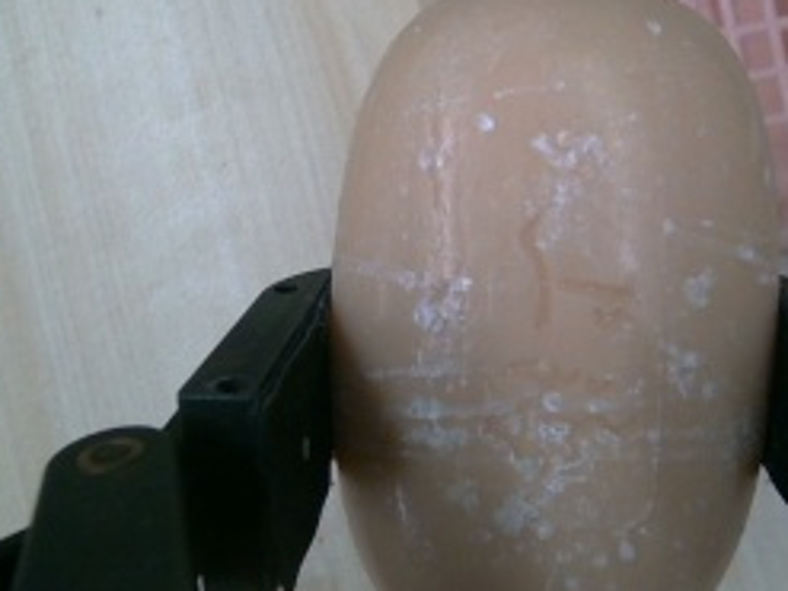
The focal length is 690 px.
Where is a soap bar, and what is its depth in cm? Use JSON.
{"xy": [553, 314], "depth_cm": 7.1}
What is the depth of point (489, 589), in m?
0.076
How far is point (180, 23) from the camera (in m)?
0.160
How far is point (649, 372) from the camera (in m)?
0.072
